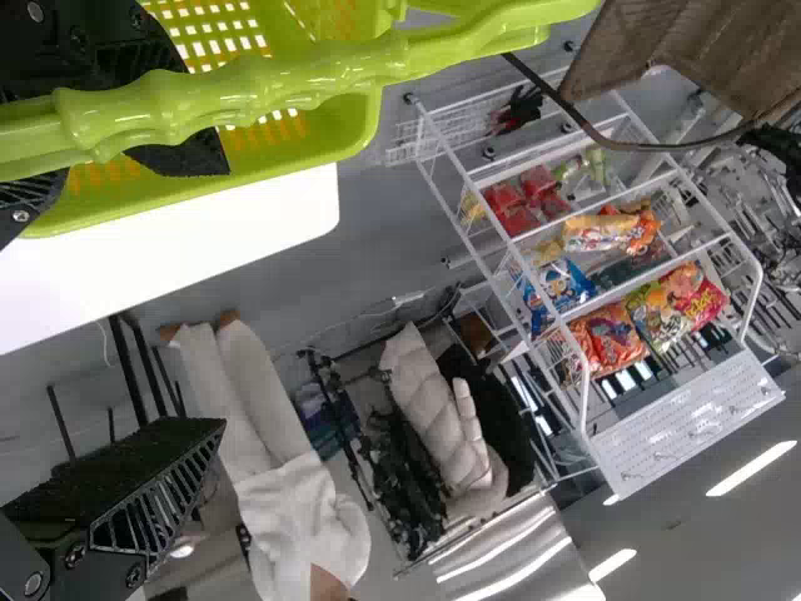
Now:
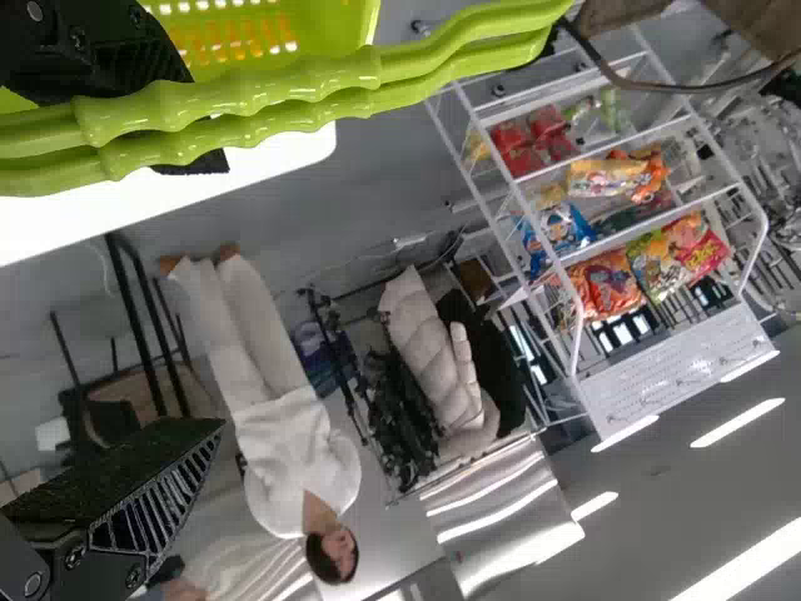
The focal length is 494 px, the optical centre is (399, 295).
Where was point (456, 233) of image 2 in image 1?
[453, 288]
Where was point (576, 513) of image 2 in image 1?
[594, 574]
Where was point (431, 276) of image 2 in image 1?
[430, 331]
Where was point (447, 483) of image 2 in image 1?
[457, 547]
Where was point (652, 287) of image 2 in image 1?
[655, 338]
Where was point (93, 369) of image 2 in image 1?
[89, 442]
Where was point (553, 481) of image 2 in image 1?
[567, 539]
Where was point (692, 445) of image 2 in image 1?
[708, 494]
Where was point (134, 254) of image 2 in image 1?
[135, 325]
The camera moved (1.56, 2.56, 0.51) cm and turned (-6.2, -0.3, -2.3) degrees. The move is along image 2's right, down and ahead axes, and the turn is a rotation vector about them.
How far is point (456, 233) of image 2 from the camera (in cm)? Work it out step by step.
Match in image 1: (453, 288)
Lens distortion: small
With the camera's turn undone = (453, 288) rotated by (6.2, 0.3, 2.3) degrees = (457, 236)
Disparity in y = 236 - 233 = 3 px, too small to triangulate
Depth by eye: about 364.4 cm
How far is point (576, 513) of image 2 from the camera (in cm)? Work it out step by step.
Match in image 1: (594, 574)
Lens distortion: small
With the camera's turn undone = (594, 574) rotated by (6.2, 0.3, 2.3) degrees = (577, 515)
Disparity in y = 515 - 513 = 2 px, too small to triangulate
Depth by eye: about 501.4 cm
